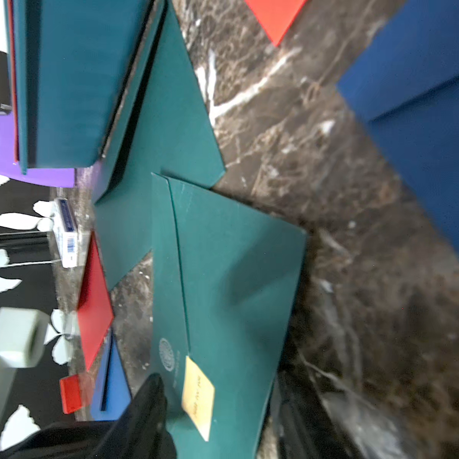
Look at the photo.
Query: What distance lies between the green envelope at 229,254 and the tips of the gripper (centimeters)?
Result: ~4.7 centimeters
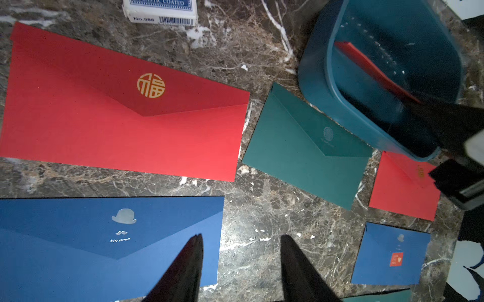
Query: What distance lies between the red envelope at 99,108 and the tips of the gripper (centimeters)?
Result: ~17.9 centimeters
